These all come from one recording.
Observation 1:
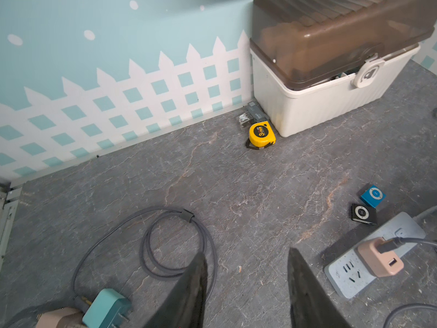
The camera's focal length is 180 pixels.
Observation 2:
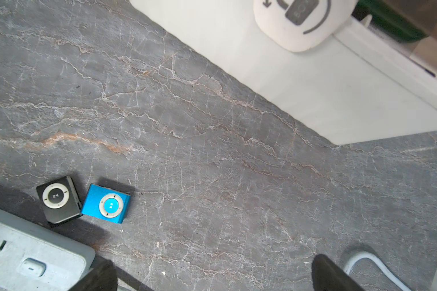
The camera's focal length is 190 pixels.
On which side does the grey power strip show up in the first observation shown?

right

